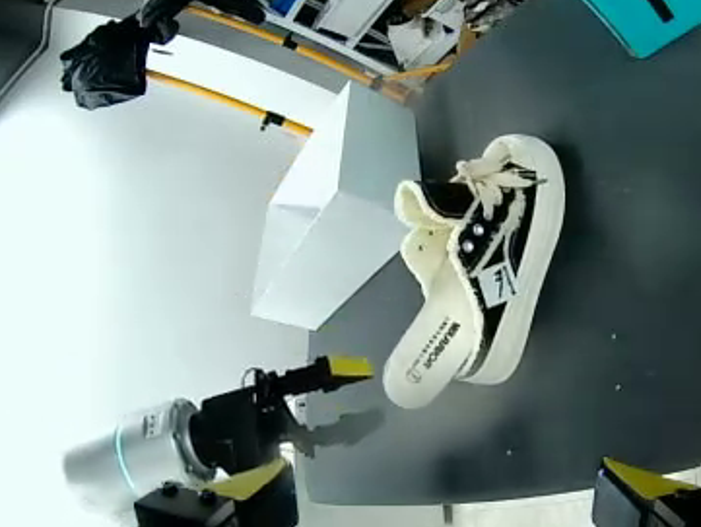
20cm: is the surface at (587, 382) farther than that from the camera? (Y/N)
Y.
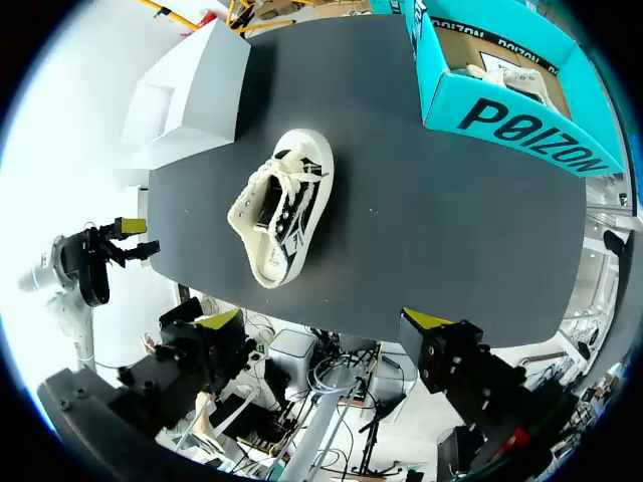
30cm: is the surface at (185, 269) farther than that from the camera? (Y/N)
Y.
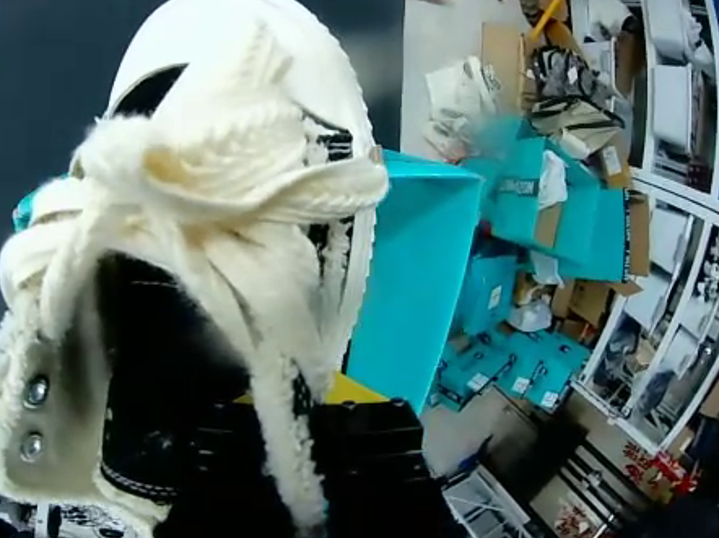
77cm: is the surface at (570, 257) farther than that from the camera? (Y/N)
Y.
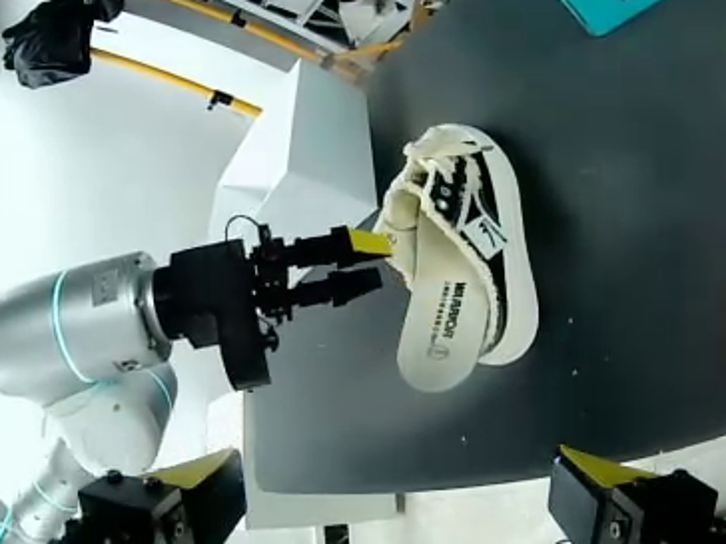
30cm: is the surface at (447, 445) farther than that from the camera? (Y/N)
Y.
